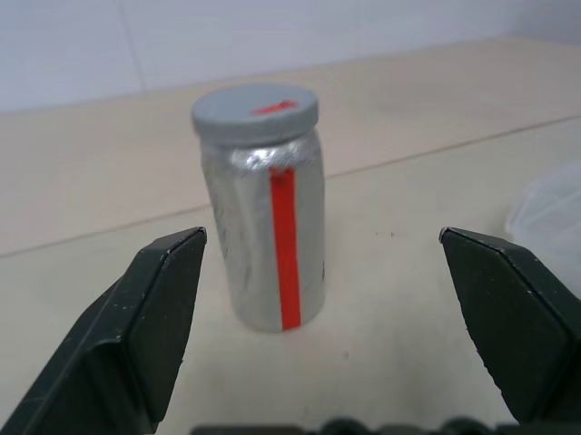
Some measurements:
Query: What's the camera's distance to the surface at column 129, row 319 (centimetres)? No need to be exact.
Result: 6 cm
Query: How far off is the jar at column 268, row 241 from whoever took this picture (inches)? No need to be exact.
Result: 6 in
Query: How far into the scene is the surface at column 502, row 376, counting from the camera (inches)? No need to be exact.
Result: 3 in
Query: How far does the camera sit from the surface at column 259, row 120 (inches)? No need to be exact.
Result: 5 in
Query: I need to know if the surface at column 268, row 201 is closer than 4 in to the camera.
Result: no
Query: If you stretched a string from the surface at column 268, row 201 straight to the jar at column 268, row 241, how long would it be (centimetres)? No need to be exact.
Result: 2 cm
